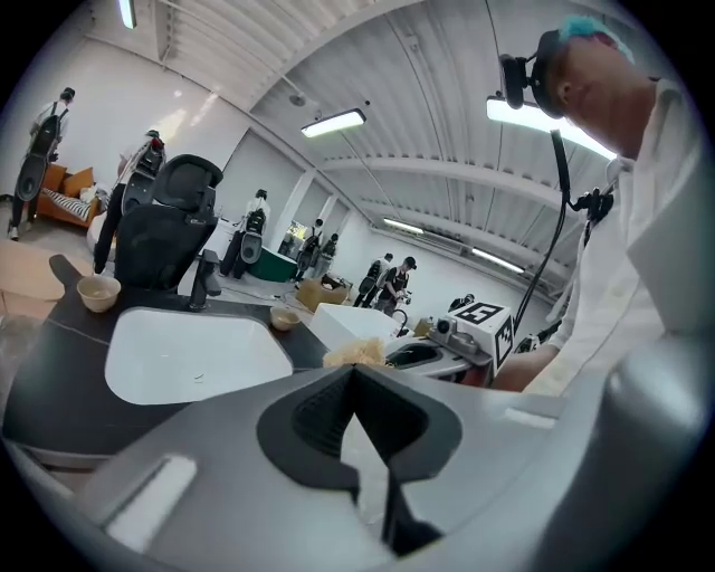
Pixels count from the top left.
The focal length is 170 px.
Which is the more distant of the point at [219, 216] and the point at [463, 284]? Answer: the point at [463, 284]
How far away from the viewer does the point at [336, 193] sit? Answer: 3.92m
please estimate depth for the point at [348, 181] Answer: 3.57m
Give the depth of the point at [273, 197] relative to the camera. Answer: 3.15m
